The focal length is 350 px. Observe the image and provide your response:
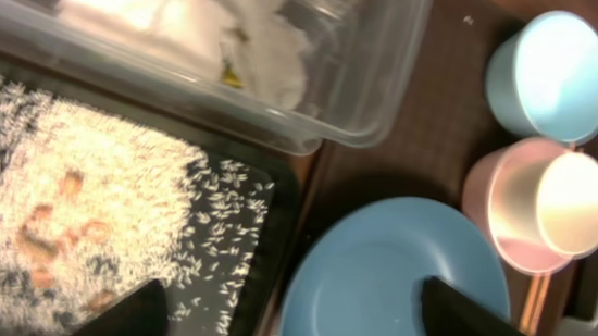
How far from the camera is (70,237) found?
242 millimetres

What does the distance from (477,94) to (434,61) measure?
0.191 ft

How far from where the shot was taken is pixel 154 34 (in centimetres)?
20.1

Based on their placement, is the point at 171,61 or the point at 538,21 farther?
the point at 538,21

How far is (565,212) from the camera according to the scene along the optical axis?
278mm

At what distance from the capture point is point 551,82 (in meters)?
0.371

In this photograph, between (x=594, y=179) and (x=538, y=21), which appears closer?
(x=594, y=179)

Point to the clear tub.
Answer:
(376, 73)

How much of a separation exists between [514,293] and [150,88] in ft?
1.289

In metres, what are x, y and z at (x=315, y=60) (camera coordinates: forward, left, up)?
(0.297, -0.014, 0.090)

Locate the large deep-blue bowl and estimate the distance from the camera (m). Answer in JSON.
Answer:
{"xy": [376, 280], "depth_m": 0.311}

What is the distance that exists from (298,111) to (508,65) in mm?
204

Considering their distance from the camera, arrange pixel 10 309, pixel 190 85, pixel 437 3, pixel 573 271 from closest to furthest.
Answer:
pixel 190 85 < pixel 10 309 < pixel 437 3 < pixel 573 271

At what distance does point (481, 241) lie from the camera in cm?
29.7

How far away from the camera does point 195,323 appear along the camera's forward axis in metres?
0.269

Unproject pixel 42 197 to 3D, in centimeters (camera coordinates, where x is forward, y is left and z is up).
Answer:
(23.8, 17.8, -2.0)

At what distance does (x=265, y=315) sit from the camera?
28.3 centimetres

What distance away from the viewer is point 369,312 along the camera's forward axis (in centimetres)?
30.9

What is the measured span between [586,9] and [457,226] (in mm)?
317
